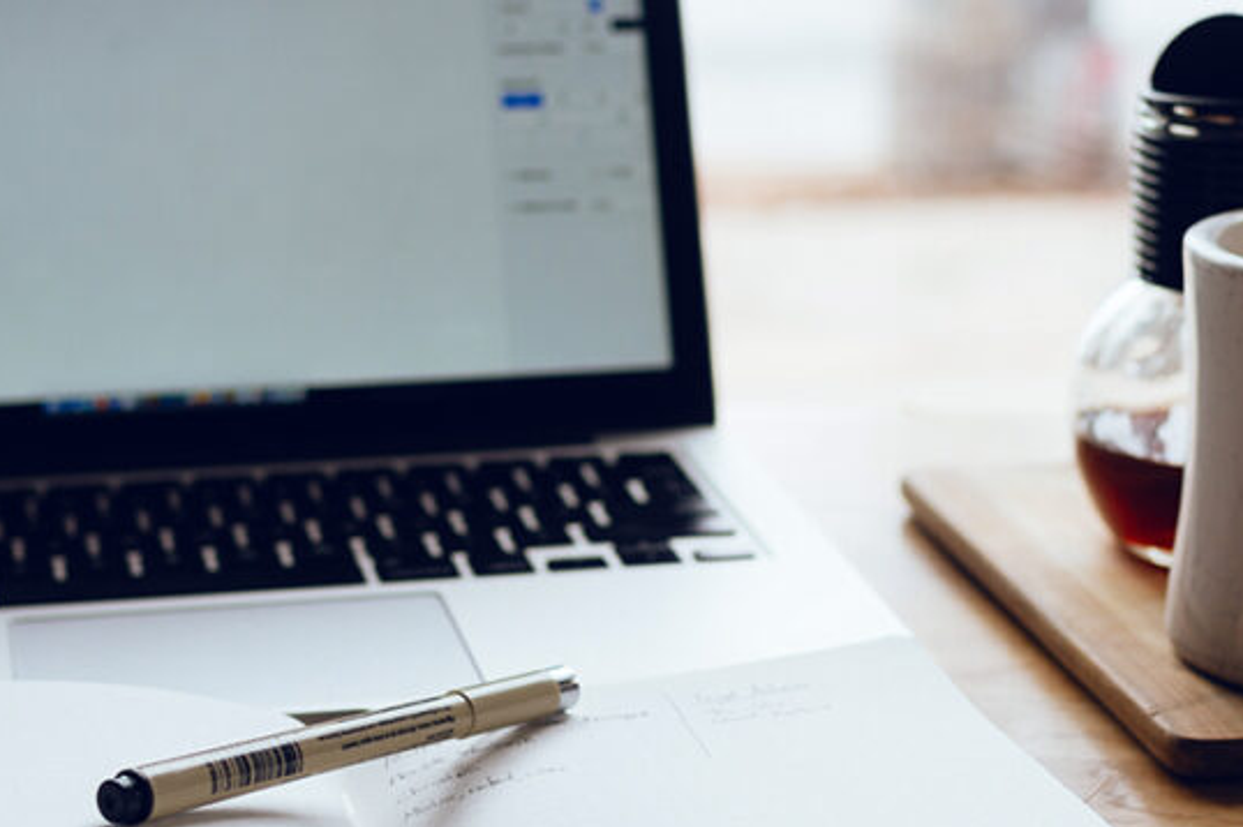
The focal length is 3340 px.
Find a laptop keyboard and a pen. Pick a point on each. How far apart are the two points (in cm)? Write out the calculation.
Laptop keyboard: pixel (183, 539), depth ≈ 83.5 cm
Pen: pixel (329, 744), depth ≈ 66.5 cm
Difference in the image plane ≈ 7.2 cm
Depth difference = 83.5 - 66.5 = 17.0 cm
Distance = √(difference in the image plane² + depth difference²) = √(7.2² + 17.0²) = 18.5 cm
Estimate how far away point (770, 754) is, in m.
0.682
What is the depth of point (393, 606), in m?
0.805
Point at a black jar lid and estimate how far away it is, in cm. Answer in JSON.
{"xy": [1230, 132], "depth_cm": 78.5}
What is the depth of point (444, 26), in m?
0.904
